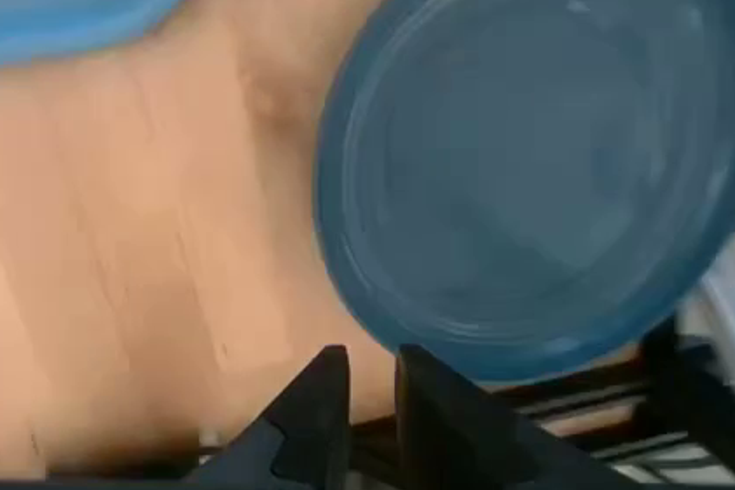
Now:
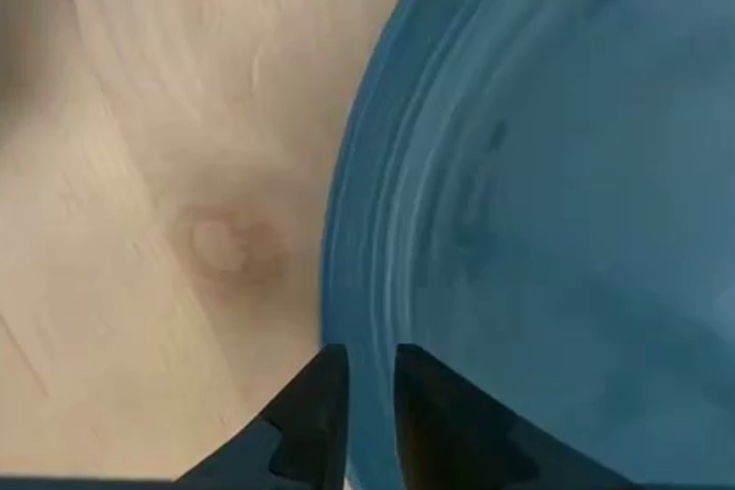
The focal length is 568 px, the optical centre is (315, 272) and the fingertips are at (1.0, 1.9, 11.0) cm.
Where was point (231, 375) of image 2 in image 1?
[259, 176]
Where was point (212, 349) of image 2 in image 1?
[252, 159]
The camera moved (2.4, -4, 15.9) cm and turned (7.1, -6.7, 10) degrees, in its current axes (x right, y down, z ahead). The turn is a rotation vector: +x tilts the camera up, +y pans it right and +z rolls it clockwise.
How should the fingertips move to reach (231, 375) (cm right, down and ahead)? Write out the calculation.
Match in image 1: (259, 176)
Lens distortion: small
Corrected for the turn = (259, 176) rotated by (-7.1, 6.7, -10) degrees = (316, 253)
Shift in y = 253 - 375 = -122 px
Pixels from centre = 253 - 272 = -19 px
Depth = (focal length × move down - pixels from centre × move ahead) / shift = (568 × (-4) - (-19) × 15.9) / (-122) = (-2272 - (-302.1)) / (-122) = -1969.9 / (-122) = 16.1 cm
Right of the camera = (x - centre x) × depth / focal length = (231 - 315) × 16.1 / 568 = -2.4 cm
Down from the camera = (y - centre y) × depth / focal length = (375 - 272) × 16.1 / 568 = 2.9 cm
Offset = (right, down, depth) - fingertips = (-2.4, 2.9, 16.1) - (1.0, 1.9, 11.0) = (-3.4, 1.0, 5.1) cm
Between the fingers? no
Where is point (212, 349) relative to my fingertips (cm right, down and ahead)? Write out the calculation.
Match in image 1: (252, 159)
Lens distortion: small
Corrected for the turn = (252, 159) rotated by (-7.1, 6.7, -10) degrees = (307, 238)
Shift in y = 238 - 349 = -111 px
Pixels from centre = 238 - 272 = -34 px
Depth = (focal length × move down - pixels from centre × move ahead) / shift = (568 × (-4) - (-34) × 15.9) / (-111) = (-2272 - (-540.6)) / (-111) = -1731.4 / (-111) = 15.6 cm
Right of the camera = (x - centre x) × depth / focal length = (212 - 315) × 15.6 / 568 = -2.8 cm
Down from the camera = (y - centre y) × depth / focal length = (349 - 272) × 15.6 / 568 = 2.1 cm
Offset = (right, down, depth) - fingertips = (-2.8, 2.1, 15.6) - (1.0, 1.9, 11.0) = (-3.8, 0.2, 4.6) cm
Between the fingers? no
